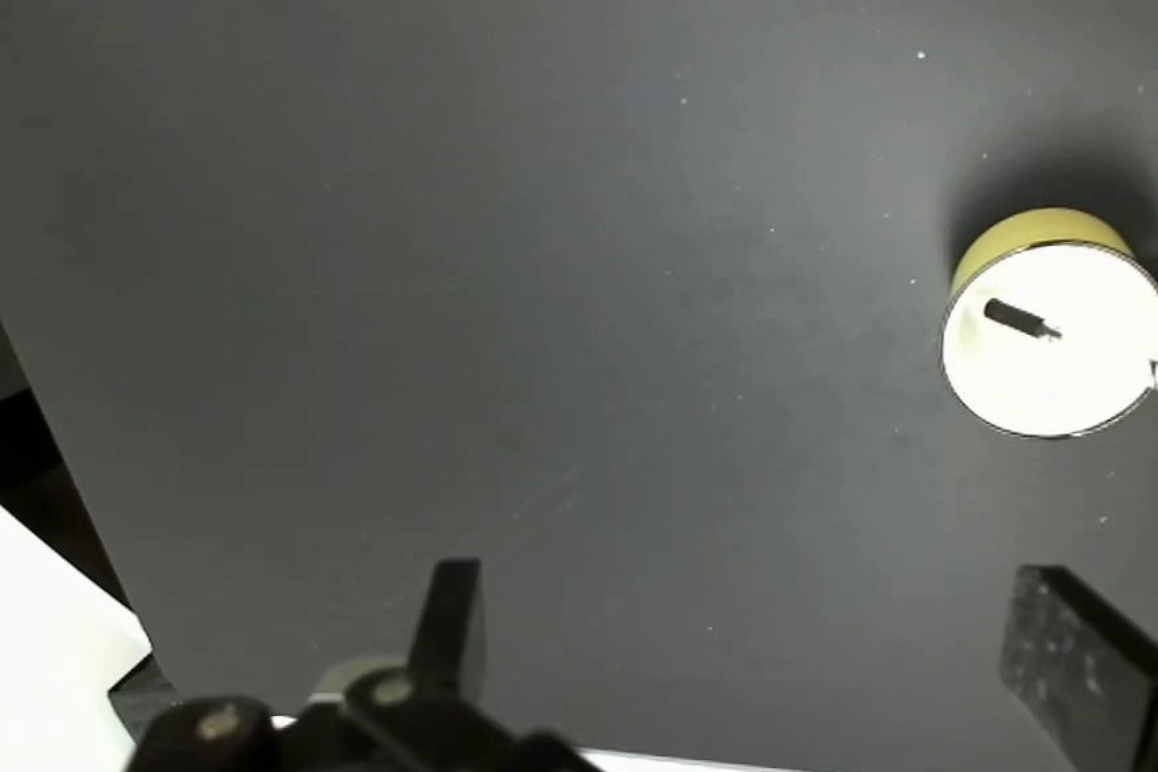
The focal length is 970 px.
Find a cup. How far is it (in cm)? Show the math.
Pixel: (1073, 336)
Edge pixels: (1013, 433), (1131, 252)
Span in pixels = √((1131 - 1013)² + (433 - 252)²) = 216 px
Physical span ≈ 9.5 cm
Distance = focal length × physical span / span in pixels = 970 × 9.5 / 216 = 42.7 cm
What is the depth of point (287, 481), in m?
0.777
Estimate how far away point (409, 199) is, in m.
0.619
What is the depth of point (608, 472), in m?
0.667
